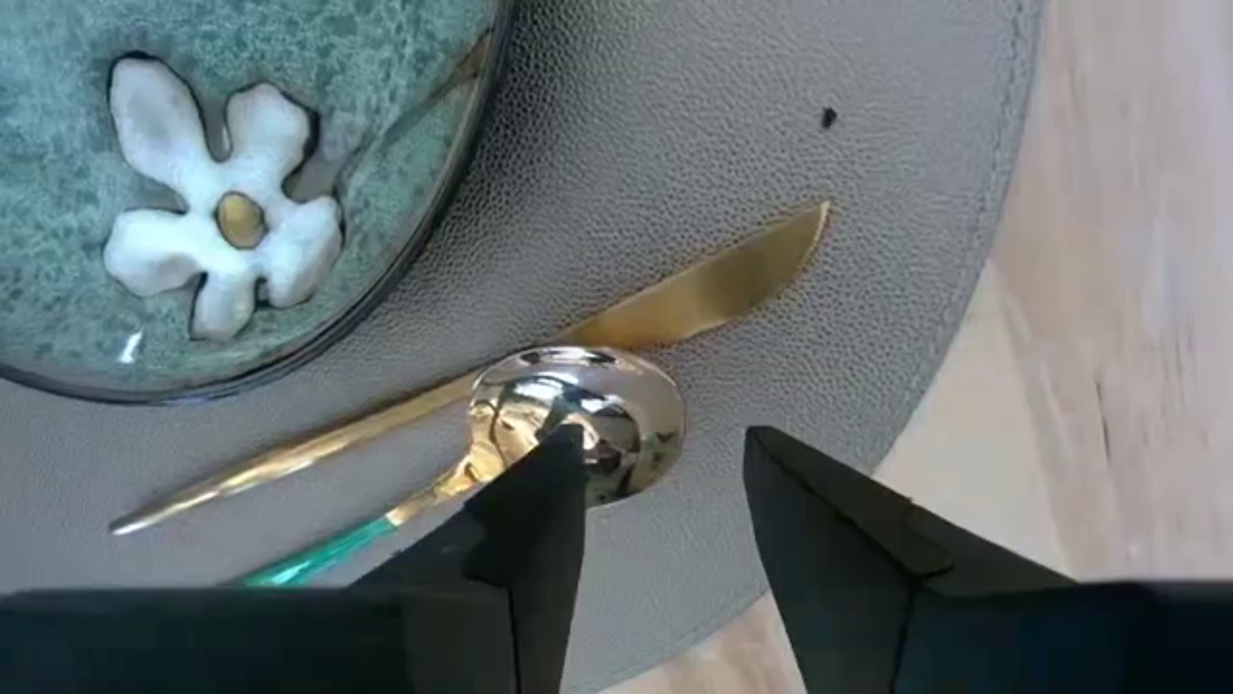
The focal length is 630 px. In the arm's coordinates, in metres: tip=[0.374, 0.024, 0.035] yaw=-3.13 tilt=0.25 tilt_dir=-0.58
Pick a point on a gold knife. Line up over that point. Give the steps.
Gold knife: at (713, 292)
Spot straight below the gripper: (694, 389)
Error right in the image: about 0.003 m
Error up in the image: about 0.023 m
Image right, in the arm's axes = (cos(yaw), sin(yaw)) = (cos(-3.13), sin(-3.13)) = (-1.000, -0.012)
Image up, in the arm's axes = (-sin(yaw), cos(yaw)) = (0.012, -1.000)
Move = error right * image right + error up * image up = 0.003 * (-1.000, -0.012) + 0.023 * (0.012, -1.000) = (-0.003, -0.023) m
Target = tip + move = (0.374, 0.024) + (-0.003, -0.023) = (0.371, 0.001) m
Distance to move = sqrt((-0.003)^2 + (-0.023)^2) = 0.023 m
Already lined up (within 0.02 m)? 0.023 >= 0.02, so no
